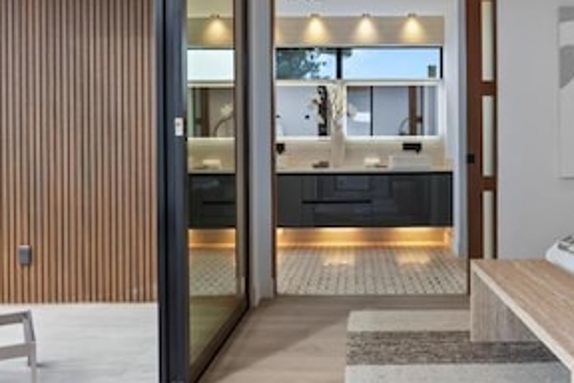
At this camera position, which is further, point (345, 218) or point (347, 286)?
point (345, 218)

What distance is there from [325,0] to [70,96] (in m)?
3.03

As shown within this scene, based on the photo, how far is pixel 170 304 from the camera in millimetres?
2828

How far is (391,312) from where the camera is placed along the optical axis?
4.11 metres

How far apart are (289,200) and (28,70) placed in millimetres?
3045

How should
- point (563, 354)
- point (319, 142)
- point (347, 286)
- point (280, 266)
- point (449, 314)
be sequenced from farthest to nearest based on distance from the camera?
point (319, 142) → point (280, 266) → point (347, 286) → point (449, 314) → point (563, 354)

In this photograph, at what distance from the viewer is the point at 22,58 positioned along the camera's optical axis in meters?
4.70

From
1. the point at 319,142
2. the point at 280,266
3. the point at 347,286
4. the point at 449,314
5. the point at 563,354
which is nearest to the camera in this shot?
the point at 563,354

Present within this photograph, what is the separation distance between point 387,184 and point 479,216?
217cm

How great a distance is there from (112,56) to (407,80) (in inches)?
143

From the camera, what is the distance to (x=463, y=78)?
492cm

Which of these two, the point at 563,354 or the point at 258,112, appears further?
the point at 258,112

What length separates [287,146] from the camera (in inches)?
291

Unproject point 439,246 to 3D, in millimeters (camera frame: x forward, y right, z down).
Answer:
(6845, 1663, 590)

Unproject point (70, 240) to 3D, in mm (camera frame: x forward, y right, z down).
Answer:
(4752, -1494, 333)

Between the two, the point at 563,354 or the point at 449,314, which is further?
the point at 449,314

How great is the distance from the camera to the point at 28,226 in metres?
4.77

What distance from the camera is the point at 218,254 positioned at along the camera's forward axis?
3.61m

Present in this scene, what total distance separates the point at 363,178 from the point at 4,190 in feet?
11.4

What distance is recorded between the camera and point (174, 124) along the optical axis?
280cm

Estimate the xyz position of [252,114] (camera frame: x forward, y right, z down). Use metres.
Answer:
(4.63, -0.23, -0.55)

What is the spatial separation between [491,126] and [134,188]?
8.58 feet

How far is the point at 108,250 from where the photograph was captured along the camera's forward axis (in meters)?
4.73
